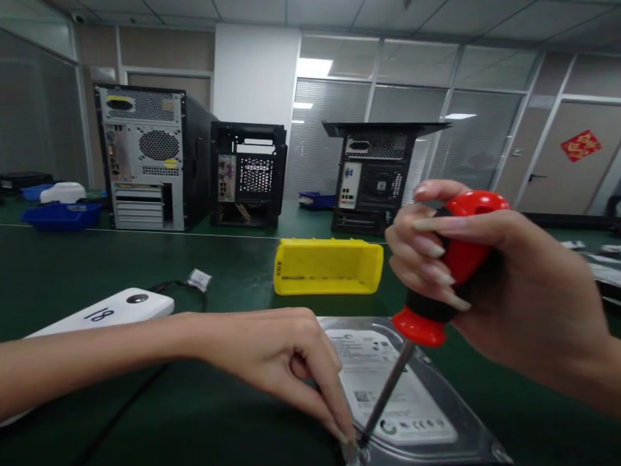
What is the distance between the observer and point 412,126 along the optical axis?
604mm

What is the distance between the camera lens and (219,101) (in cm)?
268.5

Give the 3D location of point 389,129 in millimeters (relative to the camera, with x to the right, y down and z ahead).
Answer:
(192, -333, 605)

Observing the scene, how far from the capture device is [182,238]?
635mm

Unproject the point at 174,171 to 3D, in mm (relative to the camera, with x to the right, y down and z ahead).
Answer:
(-316, -187, 548)

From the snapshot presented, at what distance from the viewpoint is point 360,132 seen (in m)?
0.614

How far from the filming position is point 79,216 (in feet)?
1.817

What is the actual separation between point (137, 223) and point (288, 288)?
1.551 feet

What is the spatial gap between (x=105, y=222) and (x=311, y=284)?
1.857 feet

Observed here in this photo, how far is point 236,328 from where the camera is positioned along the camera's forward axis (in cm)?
17.9

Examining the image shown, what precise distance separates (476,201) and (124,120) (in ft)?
2.175

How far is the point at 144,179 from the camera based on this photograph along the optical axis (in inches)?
21.49

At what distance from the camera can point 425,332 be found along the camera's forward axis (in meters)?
0.148

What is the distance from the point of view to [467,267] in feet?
0.423

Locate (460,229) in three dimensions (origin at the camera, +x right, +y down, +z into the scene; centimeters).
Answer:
(6.2, -0.3, 11.5)

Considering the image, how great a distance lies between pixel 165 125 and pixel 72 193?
0.596 m
